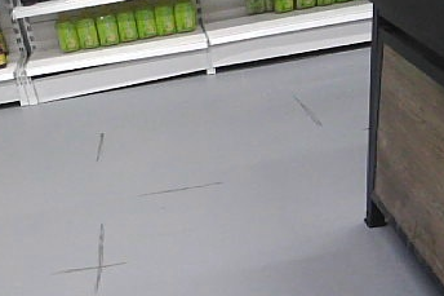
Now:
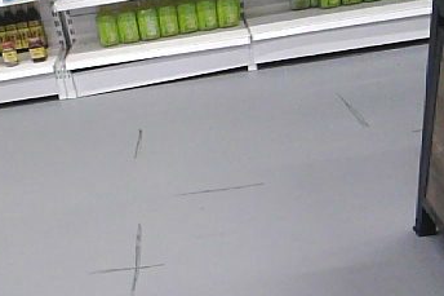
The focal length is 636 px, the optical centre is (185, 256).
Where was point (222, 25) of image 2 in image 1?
[180, 30]
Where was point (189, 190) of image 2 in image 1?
[150, 191]
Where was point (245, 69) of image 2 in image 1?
[204, 72]
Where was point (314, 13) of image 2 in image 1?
[269, 17]
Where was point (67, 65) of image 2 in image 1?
[28, 71]
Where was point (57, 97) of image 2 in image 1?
[18, 103]
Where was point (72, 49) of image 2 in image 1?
[33, 56]
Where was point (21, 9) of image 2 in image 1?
out of view
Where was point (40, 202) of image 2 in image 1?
[3, 206]
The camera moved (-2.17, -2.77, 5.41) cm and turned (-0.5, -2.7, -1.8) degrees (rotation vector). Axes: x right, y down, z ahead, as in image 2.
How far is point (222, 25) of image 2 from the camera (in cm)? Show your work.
In image 1: (180, 30)
Lens distortion: small
With the camera's turn undone = (180, 30) rotated by (0.5, 2.7, 1.8) degrees = (217, 24)
Shift in x = 217 - 222 = -5 px, too small to triangulate
Depth ≈ 322.8 cm
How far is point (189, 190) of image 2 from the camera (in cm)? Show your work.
In image 1: (150, 191)
Lens distortion: small
With the camera's turn undone = (150, 191) rotated by (0.5, 2.7, 1.8) degrees = (182, 185)
Shift in x = 182 - 189 = -7 px, too small to triangulate
Depth ≈ 219.2 cm
